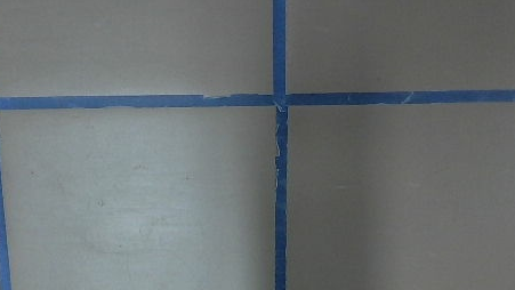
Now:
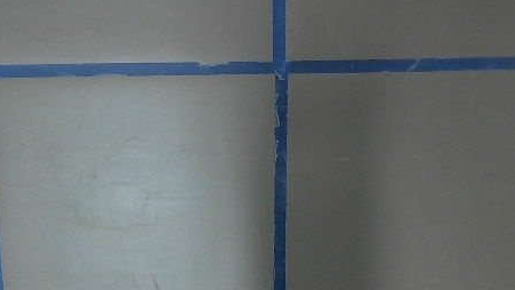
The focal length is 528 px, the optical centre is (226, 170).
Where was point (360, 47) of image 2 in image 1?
[356, 80]
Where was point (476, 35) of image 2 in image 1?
[468, 69]
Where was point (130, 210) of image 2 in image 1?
[136, 236]
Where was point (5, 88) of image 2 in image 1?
[16, 119]
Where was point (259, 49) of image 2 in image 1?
[260, 82]
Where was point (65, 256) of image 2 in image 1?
[73, 280]
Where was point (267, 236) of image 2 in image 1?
[268, 261]
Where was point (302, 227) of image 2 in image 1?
[301, 252]
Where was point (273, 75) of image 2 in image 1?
[274, 107]
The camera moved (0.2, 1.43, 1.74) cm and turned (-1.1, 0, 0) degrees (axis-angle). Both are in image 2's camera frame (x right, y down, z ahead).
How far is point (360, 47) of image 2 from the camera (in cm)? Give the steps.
In image 1: (356, 80)
Lens distortion: small
With the camera's turn undone = (356, 80) rotated by (1.1, 0, 0) degrees = (356, 70)
Disparity in y = 70 − 47 = 23 px
Pixels from centre = 70 − 170 = -100 px
Depth = (focal length × move down − pixels from centre × move ahead) ÷ disparity = (528 × 1.43 − (-100) × 1.74) ÷ 23 = (755.04 − (-174)) ÷ 23 = 929.04 ÷ 23 = 40.4 cm
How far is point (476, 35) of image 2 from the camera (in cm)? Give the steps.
In image 1: (468, 69)
Lens distortion: small
With the camera's turn undone = (468, 69) rotated by (1.1, 0, 0) degrees = (469, 58)
Disparity in y = 58 − 35 = 23 px
Pixels from centre = 58 − 170 = -112 px
Depth = (focal length × move down − pixels from centre × move ahead) ÷ disparity = (528 × 1.43 − (-112) × 1.74) ÷ 23 = (755.04 − (-194.88)) ÷ 23 = 949.92 ÷ 23 = 41.3 cm
